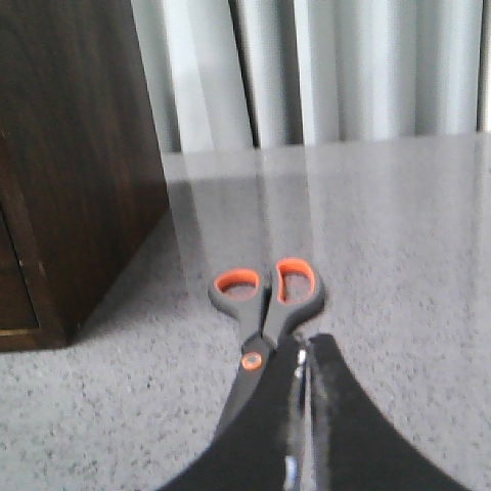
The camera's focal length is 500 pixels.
Would the drawer at (3,307) remain out ahead of the end effector after it moves 0.08 m forward? Answer yes or no.
=> Yes
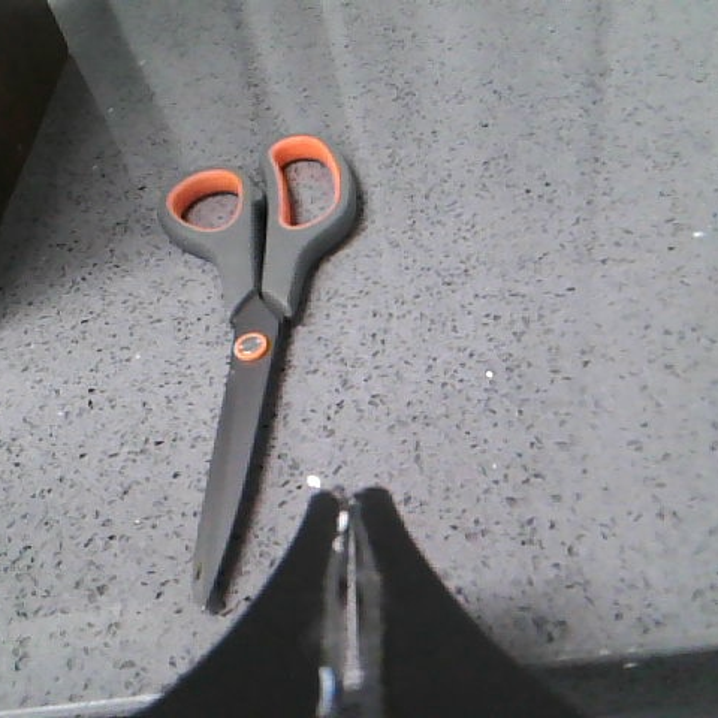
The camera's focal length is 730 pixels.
Would the scissors at (265,255) remain out ahead of the end effector after it moves 0.09 m forward? Answer yes or no.
=> Yes
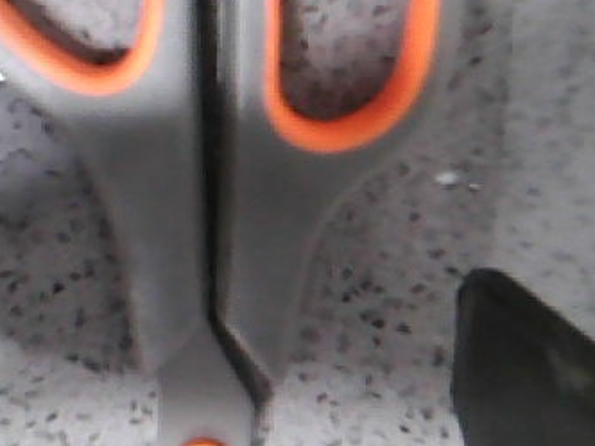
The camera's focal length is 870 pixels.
Would the scissors remain out ahead of the end effector after it moves 0.037 m forward? Answer yes or no.
=> No
